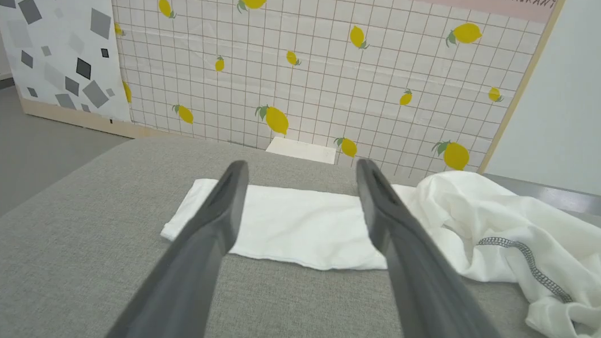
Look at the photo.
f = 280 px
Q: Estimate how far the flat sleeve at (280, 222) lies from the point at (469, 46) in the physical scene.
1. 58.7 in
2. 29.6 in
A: 2
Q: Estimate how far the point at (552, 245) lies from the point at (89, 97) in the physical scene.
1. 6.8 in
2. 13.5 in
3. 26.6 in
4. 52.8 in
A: 4
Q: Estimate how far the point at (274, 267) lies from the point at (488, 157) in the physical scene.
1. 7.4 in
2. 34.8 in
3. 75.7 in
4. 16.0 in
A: 2
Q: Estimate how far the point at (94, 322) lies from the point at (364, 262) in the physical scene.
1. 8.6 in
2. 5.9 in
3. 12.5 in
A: 1
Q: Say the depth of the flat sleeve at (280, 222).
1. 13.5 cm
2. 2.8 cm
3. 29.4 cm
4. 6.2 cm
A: 3
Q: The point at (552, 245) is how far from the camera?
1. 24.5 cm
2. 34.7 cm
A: 1
